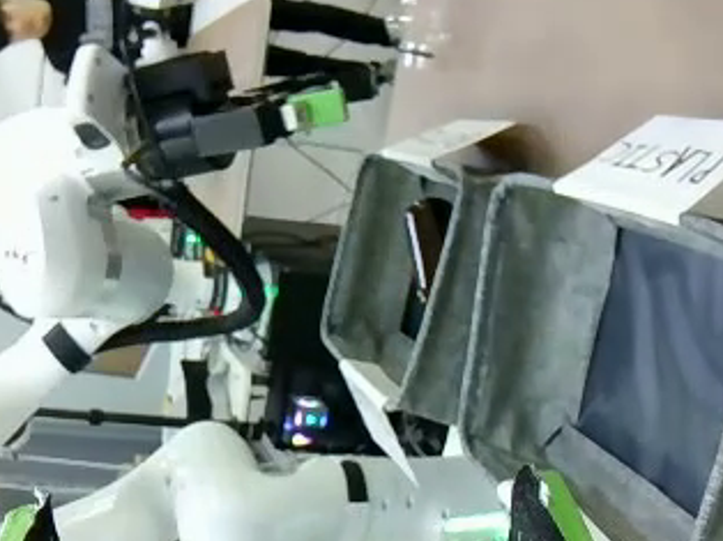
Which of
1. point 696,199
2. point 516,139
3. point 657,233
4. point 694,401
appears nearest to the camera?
point 696,199

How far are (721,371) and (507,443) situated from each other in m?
0.20

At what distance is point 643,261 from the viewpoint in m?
0.59

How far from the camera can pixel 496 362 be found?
65.1cm

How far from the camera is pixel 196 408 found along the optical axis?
83.50 inches

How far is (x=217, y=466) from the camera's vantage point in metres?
0.88

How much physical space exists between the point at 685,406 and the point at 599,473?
95mm

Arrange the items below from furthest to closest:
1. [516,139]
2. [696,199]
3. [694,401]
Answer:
1. [516,139]
2. [694,401]
3. [696,199]

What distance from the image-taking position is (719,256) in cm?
51.8

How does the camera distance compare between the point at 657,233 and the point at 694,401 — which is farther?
the point at 657,233

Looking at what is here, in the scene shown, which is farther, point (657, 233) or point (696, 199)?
point (657, 233)

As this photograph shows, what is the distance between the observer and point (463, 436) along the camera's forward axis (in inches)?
25.58

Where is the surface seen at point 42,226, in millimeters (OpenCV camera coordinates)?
(-236, -34, 593)

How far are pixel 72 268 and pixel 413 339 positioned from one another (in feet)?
1.43

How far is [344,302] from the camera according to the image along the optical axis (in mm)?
959

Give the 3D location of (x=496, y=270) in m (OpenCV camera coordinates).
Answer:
(0.103, 0.000, 0.633)

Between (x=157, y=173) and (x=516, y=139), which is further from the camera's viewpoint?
(x=516, y=139)

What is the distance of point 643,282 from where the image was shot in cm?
59.2

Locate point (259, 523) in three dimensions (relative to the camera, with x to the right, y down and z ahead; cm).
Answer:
(-10.5, 26.8, 85.5)

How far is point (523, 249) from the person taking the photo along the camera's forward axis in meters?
0.64

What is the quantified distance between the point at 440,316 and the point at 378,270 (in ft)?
0.93

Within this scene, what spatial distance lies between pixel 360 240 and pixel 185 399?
1383 millimetres

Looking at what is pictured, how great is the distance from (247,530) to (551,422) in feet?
1.20
